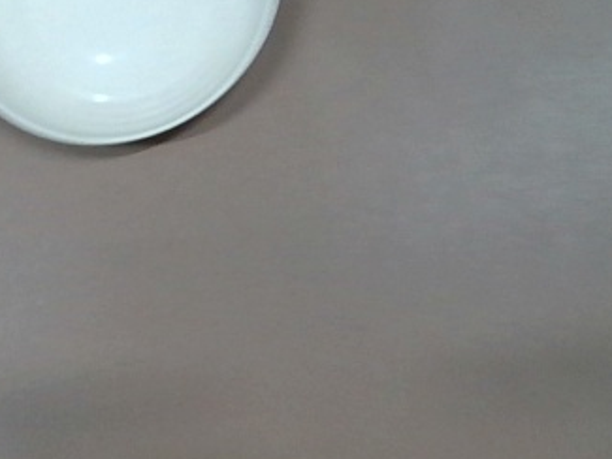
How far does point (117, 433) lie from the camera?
41.6cm

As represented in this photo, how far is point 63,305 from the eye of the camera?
41.9 cm

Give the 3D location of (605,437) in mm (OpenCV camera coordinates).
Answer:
(165, 116, 420)

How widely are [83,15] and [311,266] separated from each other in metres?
0.201

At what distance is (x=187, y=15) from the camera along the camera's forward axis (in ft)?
1.401

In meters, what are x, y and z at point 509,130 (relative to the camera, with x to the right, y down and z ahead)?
(0.114, -0.055, 0.430)

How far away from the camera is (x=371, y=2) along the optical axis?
0.434 m

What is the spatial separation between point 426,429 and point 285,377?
0.085m

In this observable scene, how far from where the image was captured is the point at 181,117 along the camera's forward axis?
0.404 metres

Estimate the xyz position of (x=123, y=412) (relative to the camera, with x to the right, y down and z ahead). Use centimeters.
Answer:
(-10.8, 10.8, 41.6)

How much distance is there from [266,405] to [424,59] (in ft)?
0.719

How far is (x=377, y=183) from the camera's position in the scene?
0.427m

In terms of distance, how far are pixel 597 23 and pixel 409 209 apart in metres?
0.148

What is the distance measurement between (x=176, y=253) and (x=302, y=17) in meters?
0.156

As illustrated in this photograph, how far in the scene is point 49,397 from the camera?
1.365 ft

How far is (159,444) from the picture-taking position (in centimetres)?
41.6

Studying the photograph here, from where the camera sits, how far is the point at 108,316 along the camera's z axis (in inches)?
16.52

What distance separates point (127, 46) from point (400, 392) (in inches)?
10.10
